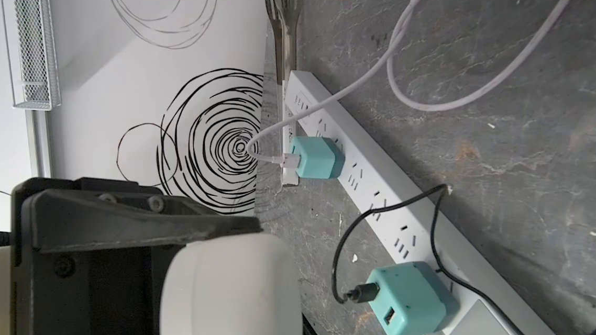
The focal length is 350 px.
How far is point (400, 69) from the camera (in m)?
0.327
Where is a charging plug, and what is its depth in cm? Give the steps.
Pixel: (410, 301)
Endpoints: (371, 308), (449, 291)
Size in pixels = √((449 − 371)² + (308 − 291)²) = 80 px
True size ≈ 5.3 cm
Depth = focal length × true size ÷ size in pixels = 350 × 5.3 ÷ 80 = 23.2 cm
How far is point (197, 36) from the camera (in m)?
0.651
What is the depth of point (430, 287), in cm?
24.4
